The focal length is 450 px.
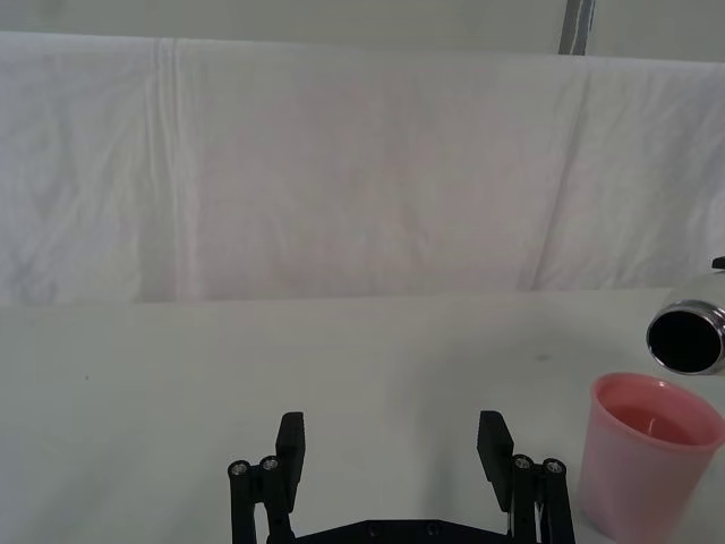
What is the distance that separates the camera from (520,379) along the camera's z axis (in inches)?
17.08

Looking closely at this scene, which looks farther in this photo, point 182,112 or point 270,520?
point 182,112

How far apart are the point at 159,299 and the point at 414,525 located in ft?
1.87

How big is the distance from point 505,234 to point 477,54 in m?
0.24

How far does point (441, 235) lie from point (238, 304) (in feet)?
0.93

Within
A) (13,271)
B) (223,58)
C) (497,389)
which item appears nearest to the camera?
(497,389)

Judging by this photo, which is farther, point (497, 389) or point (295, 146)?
point (295, 146)

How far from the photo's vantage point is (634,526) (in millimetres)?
266

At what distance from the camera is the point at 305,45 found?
1.624ft

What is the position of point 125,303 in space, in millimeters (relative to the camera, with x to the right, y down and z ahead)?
(-318, 41, 590)

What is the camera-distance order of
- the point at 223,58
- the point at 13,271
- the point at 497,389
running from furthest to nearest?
the point at 13,271 > the point at 223,58 > the point at 497,389

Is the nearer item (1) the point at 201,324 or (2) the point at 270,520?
(2) the point at 270,520

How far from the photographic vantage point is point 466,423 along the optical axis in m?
0.38

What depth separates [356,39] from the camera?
0.61m

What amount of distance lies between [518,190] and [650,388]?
368mm

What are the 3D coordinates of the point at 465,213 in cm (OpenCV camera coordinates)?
(13.3, -7.9, 60.8)

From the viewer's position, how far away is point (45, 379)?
0.42 metres

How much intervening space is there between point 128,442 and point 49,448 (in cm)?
5.9

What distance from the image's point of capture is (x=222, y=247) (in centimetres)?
58.6

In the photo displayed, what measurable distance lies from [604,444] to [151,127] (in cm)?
53.3

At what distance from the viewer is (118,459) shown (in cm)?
33.4

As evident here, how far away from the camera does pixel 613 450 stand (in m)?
0.26

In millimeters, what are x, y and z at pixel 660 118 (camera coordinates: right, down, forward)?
(386, -202, 583)
